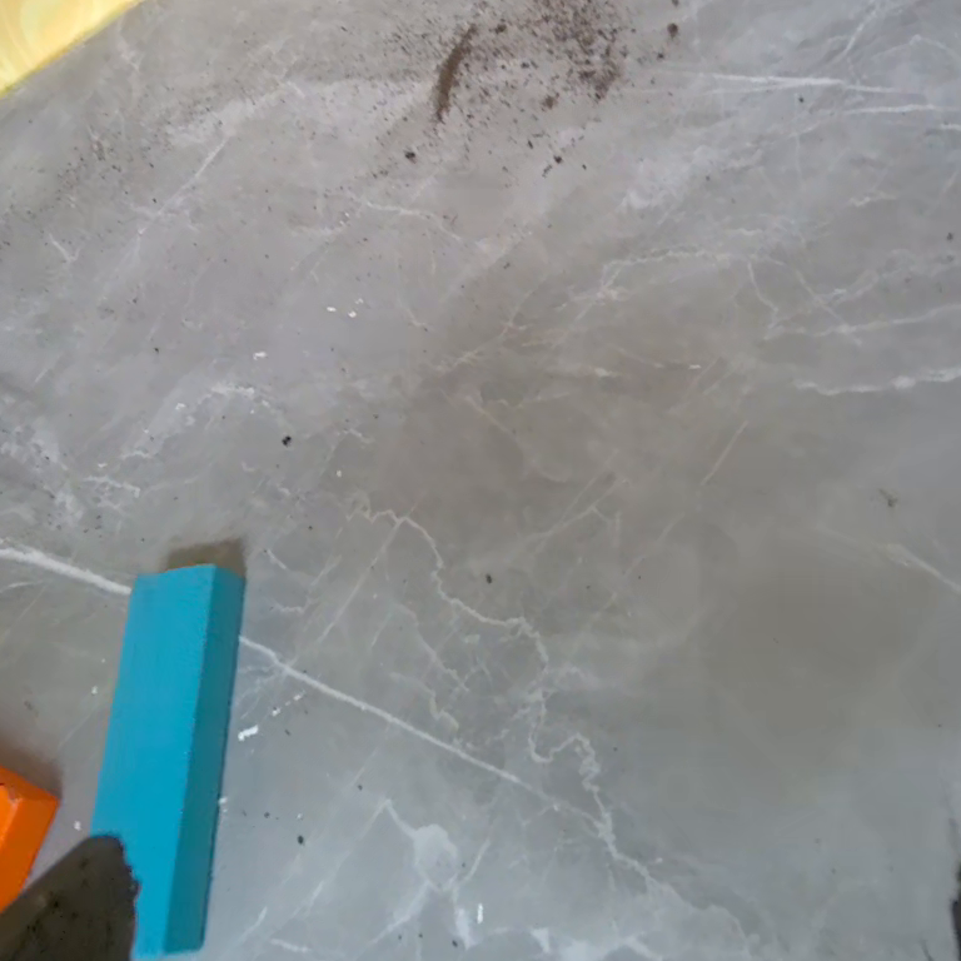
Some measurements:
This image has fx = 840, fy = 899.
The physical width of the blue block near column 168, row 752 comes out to 3.3cm.
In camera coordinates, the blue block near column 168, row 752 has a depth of 22.2cm.
